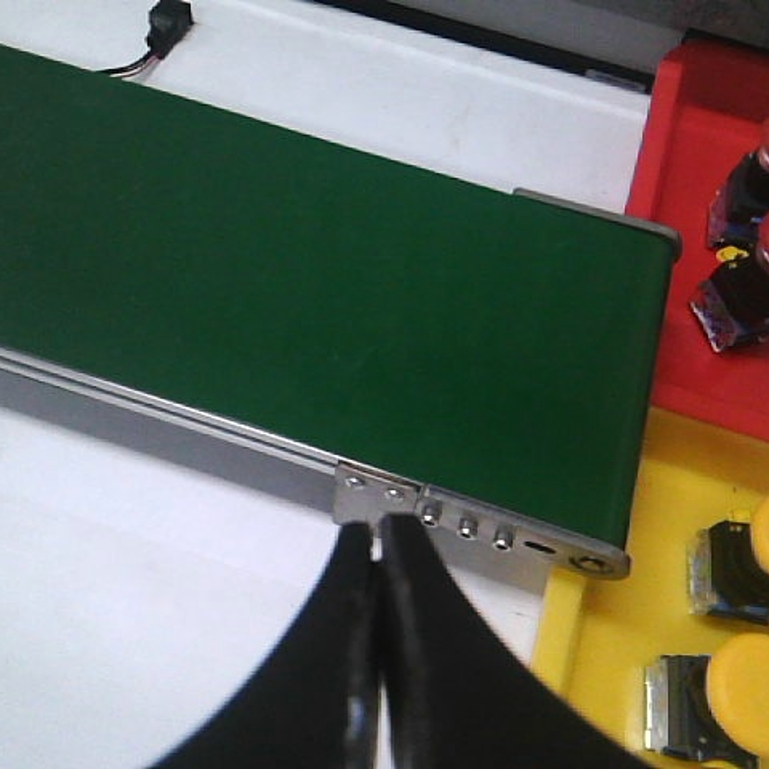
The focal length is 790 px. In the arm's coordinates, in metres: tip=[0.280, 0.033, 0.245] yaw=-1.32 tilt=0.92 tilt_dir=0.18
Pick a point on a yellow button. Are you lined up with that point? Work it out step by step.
Yellow button: at (764, 692)
Going straight down, the gripper lands at: (342, 757)
Gap right in the picture ≈ 0.135 m
Gap up in the picture ≈ 0.010 m
Picture right, in the arm's axes = (cos(yaw), sin(yaw)) = (cos(-1.32), sin(-1.32)) = (0.248, -0.969)
Picture up, in the arm's axes = (-sin(yaw), cos(yaw)) = (0.969, 0.248)
Move = gap right * picture right + gap up * picture up = 0.135 * (0.248, -0.969) + 0.010 * (0.969, 0.248) = (0.043, -0.128) m
New position = tip + move = (0.280, 0.033) + (0.043, -0.128) = (0.323, -0.095) m
Distance to move = sqrt(0.043^2 + (-0.128)^2) = 0.135 m
Lined up (within 0.02 m)? 0.135 >= 0.02, so no
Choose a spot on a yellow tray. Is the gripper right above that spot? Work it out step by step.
Yellow tray: at (604, 632)
Going straight down, the gripper lands at: (342, 757)
Gap right in the picture ≈ 0.111 m
Gap up in the picture ≈ 0.047 m
Picture right, in the arm's axes = (cos(yaw), sin(yaw)) = (cos(-1.32), sin(-1.32)) = (0.248, -0.969)
Picture up, in the arm's axes = (-sin(yaw), cos(yaw)) = (0.969, 0.248)
Move = gap right * picture right + gap up * picture up = 0.111 * (0.248, -0.969) + 0.047 * (0.969, 0.248) = (0.073, -0.096) m
New position = tip + move = (0.280, 0.033) + (0.073, -0.096) = (0.353, -0.063) m
Distance to move = sqrt(0.073^2 + (-0.096)^2) = 0.121 m
Lined up (within 0.02 m)? 0.121 >= 0.02, so no
